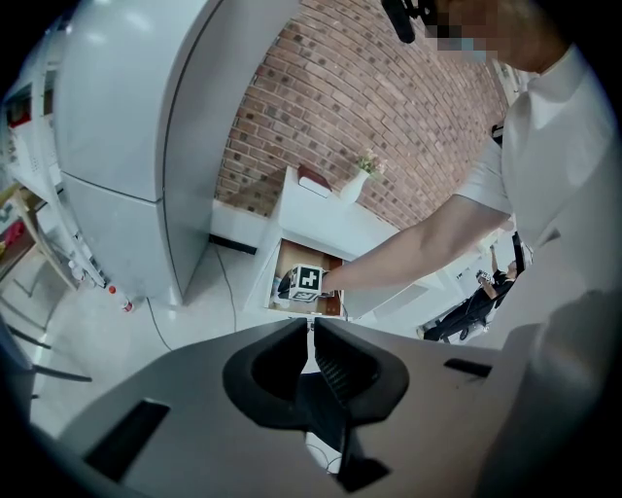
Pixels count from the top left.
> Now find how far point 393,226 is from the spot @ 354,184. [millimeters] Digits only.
763
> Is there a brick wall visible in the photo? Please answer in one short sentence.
Yes, a brick wall is visible.
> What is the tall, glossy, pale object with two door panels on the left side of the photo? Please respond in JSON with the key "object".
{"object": "refrigerator"}
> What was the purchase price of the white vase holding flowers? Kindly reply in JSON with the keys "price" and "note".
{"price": null, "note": "The price of the vase cannot be determined from the photo."}
